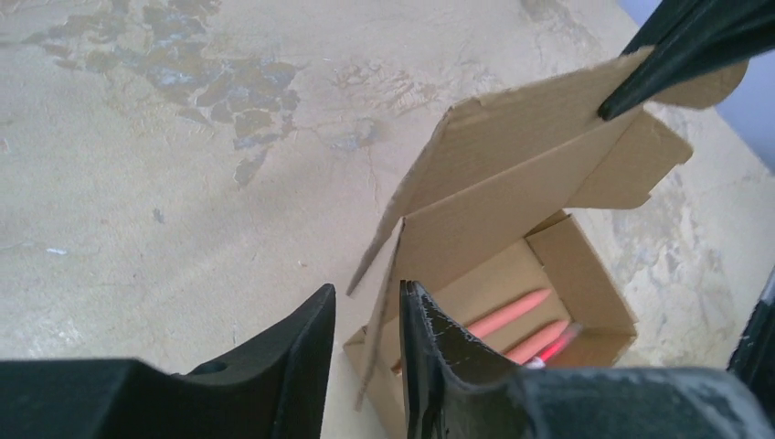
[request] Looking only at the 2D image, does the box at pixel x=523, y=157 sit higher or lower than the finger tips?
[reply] higher
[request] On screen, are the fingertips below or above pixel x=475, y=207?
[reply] below
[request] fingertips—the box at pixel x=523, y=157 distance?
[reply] about 2.9 inches
